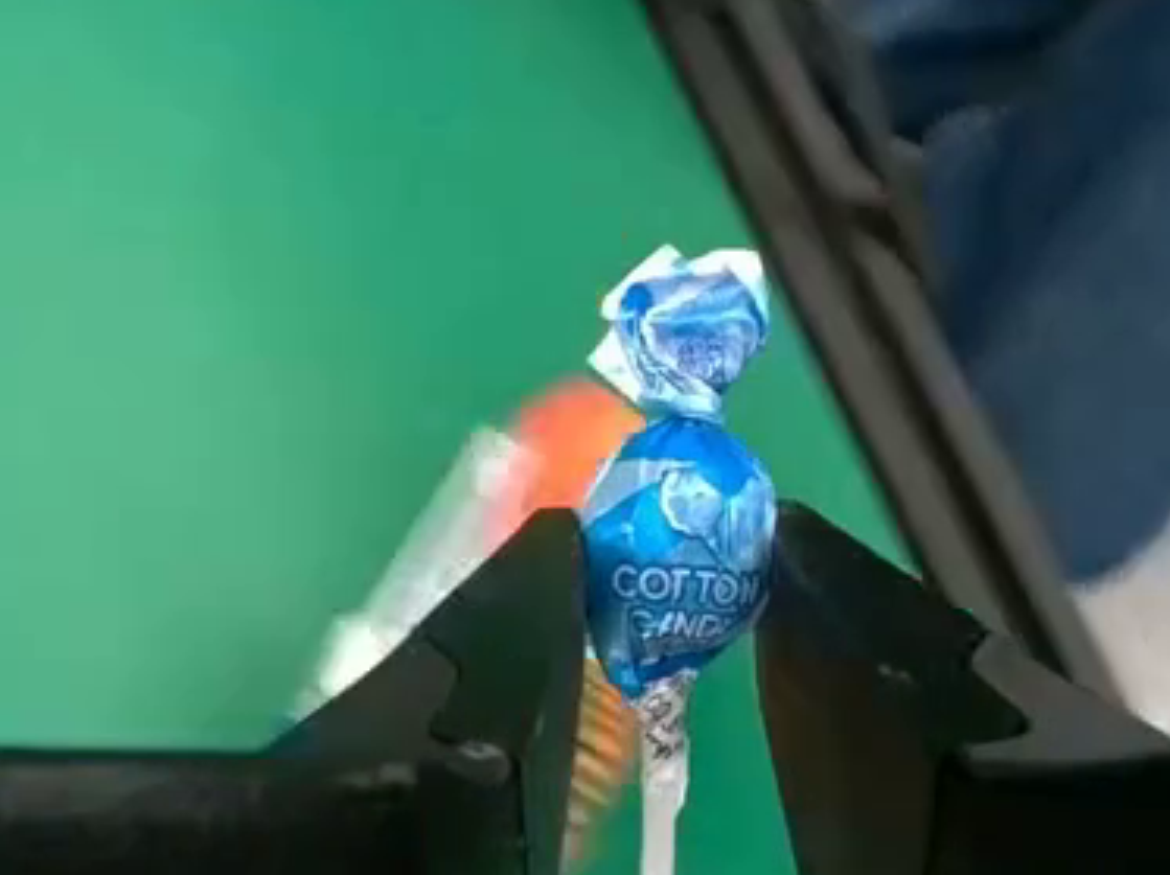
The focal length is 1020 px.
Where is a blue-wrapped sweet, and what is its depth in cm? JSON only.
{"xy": [679, 509], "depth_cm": 9.2}
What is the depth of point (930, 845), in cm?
6.2
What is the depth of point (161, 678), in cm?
14.7
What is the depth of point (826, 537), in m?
0.10
